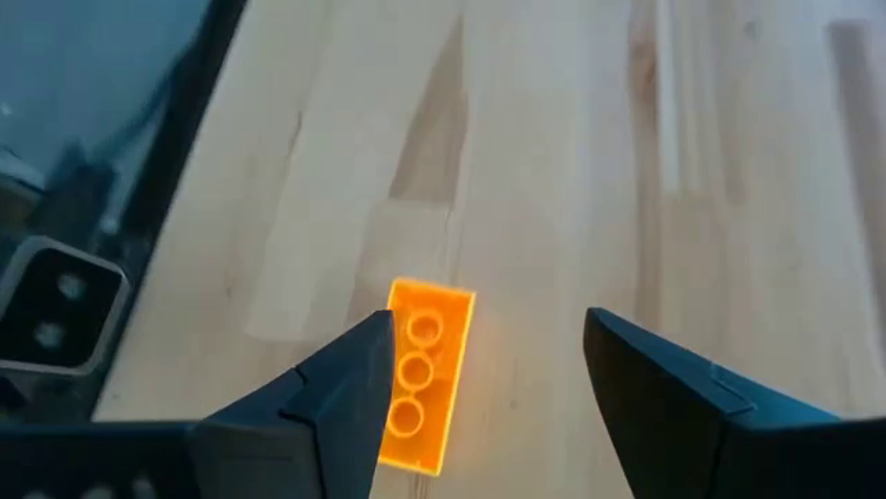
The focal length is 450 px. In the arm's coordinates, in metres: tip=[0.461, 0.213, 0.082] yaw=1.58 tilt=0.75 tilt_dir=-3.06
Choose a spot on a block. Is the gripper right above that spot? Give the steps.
Block: at (420, 392)
Spot straight below the gripper: (488, 371)
Error right in the picture ~ -0.025 m
Error up in the picture ~ -0.010 m
Picture right, in the arm's axes = (cos(yaw), sin(yaw)) = (cos(1.58), sin(1.58)) = (-0.009, 1.000)
Picture up, in the arm's axes = (-sin(yaw), cos(yaw)) = (-1.000, -0.009)
Move = error right * picture right + error up * picture up = -0.025 * (-0.009, 1.000) + (-0.010) * (-1.000, -0.009) = (0.010, -0.025) m
Target = tip + move = (0.461, 0.213) + (0.010, -0.025) = (0.471, 0.188) m
Length of the move = sqrt(0.010**2 + (-0.025)**2) = 0.027 m
Lined up (within 0.02 m)? 0.027 >= 0.02, so no
